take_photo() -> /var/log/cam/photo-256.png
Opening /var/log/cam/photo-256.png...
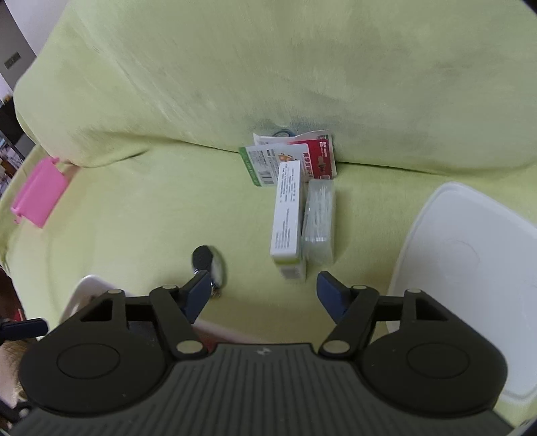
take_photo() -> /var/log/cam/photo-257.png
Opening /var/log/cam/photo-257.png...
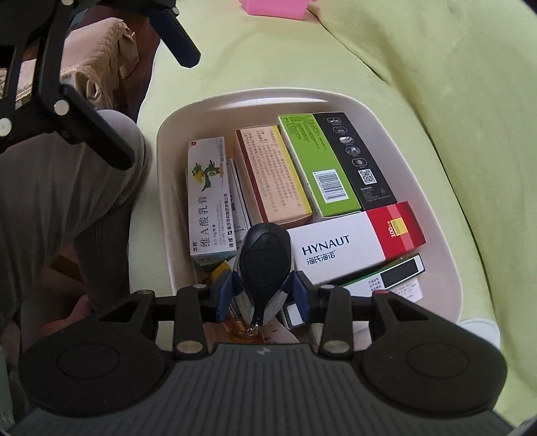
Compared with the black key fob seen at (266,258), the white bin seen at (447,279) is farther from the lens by 3.8 cm.
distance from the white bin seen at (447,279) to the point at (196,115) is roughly 28.9 cm
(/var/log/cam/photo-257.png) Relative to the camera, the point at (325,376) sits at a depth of 4.5 cm.
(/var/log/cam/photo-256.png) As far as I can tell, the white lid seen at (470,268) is 21.0 cm from the camera.
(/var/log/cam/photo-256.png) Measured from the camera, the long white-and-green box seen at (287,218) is 24.2 cm away.
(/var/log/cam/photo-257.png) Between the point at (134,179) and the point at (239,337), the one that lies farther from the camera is the point at (134,179).
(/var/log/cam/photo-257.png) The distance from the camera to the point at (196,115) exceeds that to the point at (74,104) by 15.8 cm.
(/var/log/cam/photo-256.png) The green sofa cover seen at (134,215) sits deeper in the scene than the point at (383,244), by 18.4 cm.
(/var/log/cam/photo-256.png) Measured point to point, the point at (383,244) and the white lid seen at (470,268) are 11.8 cm apart.
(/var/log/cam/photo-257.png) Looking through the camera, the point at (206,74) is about 43.5 cm away.
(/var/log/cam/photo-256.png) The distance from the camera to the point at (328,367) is 4.8 cm.
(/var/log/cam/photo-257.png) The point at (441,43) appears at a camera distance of 33.8 cm.
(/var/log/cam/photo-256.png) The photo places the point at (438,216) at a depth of 25.8 cm.
